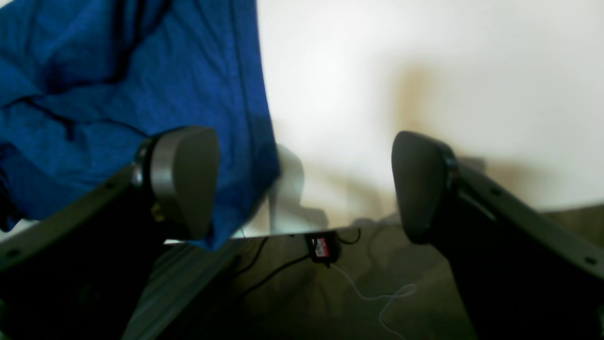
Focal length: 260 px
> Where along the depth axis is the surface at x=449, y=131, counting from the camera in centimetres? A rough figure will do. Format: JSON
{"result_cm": 13}
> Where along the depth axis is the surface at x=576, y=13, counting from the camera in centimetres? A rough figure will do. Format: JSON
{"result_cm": 11}
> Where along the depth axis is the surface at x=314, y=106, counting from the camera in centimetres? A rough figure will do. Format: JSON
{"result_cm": 15}
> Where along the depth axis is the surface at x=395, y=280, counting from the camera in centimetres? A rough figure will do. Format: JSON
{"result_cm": 91}
